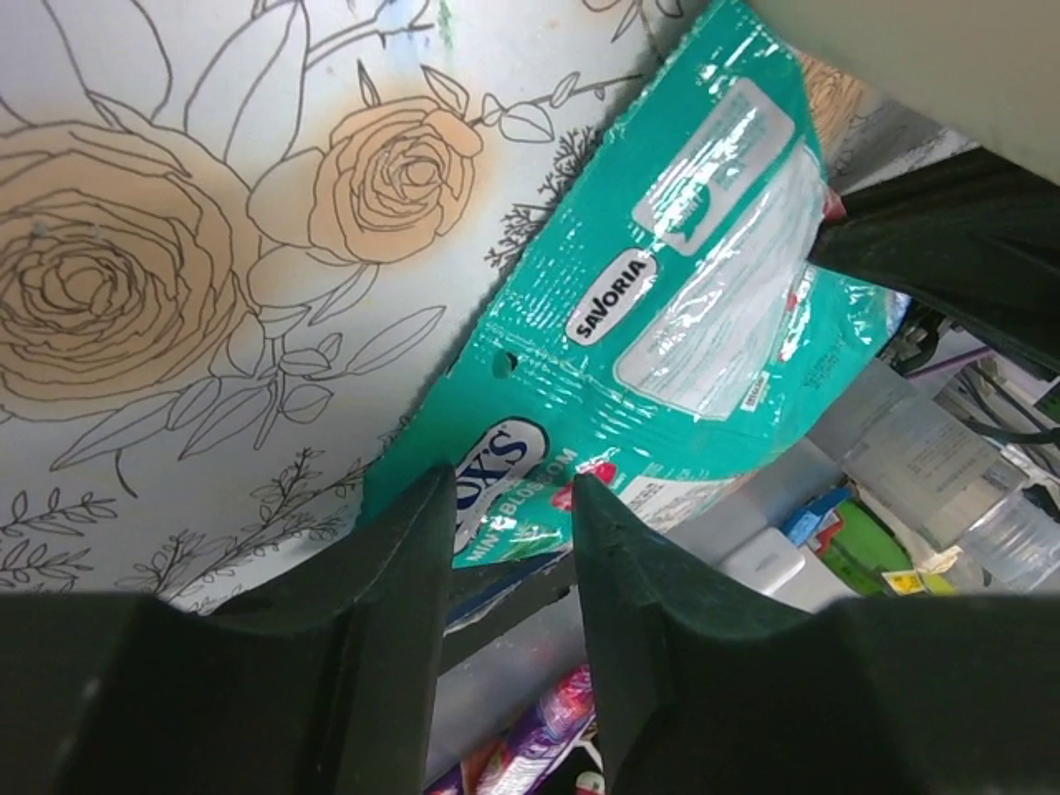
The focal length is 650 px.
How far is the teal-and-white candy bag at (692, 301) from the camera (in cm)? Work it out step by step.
Real span ≈ 12.4 cm
Opposite edges: (479, 564), (817, 149)
Span in the image = √((817 − 479)² + (564 − 149)²) = 535 px
Distance from the camera = focal length × real span ÷ span in the image = 650 × 12.4 ÷ 535 = 15.1 cm
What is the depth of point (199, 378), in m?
0.095
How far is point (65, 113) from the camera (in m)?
0.063
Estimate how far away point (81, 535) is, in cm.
10.2
